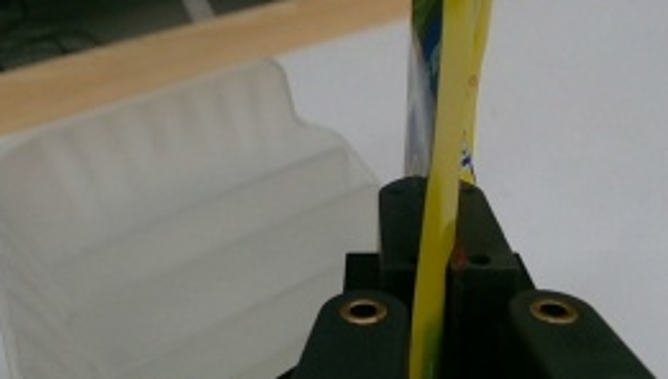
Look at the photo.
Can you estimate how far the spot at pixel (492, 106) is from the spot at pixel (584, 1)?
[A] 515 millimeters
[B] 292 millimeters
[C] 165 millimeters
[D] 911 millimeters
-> [C] 165 millimeters
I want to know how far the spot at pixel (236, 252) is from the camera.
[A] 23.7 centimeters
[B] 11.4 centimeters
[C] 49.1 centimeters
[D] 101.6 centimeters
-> [A] 23.7 centimeters
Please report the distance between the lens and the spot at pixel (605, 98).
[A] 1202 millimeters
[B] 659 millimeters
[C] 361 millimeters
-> [C] 361 millimeters
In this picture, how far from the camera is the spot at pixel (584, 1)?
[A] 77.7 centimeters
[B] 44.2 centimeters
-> [B] 44.2 centimeters
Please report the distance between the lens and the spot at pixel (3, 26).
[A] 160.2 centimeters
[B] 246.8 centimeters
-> [A] 160.2 centimeters
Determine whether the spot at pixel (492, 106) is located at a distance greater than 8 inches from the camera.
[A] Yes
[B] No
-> [A] Yes
